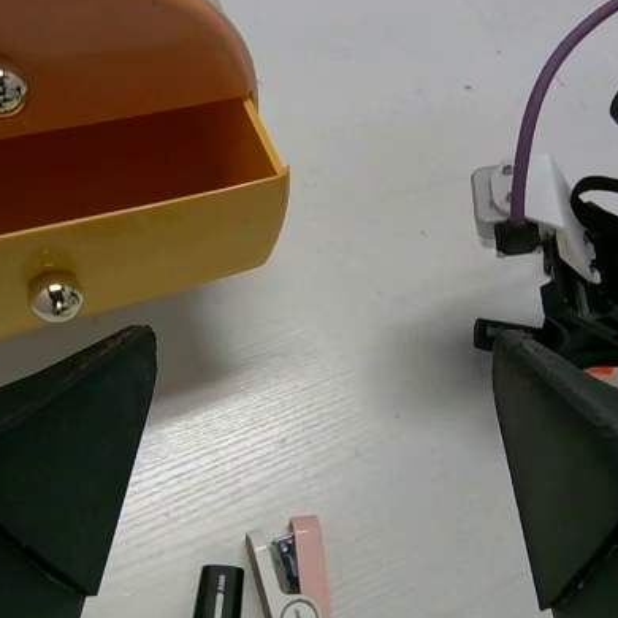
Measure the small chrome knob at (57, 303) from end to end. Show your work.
Actual span ≈ 2.1 cm
Endpoints: (57, 273), (57, 322)
Span in pixels = 322 − 273 = 49 px
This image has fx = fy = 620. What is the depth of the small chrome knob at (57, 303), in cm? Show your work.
Distance = focal length × actual span / span in pixels = 620 × 2.1 / 49 = 26.6 cm
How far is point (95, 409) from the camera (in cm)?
11.6
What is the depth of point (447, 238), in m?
0.51
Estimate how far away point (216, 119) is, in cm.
34.2
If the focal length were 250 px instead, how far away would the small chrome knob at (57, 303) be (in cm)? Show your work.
Distance = focal length × actual span / span in pixels = 250 × 2.1 / 49 = 10.7 cm
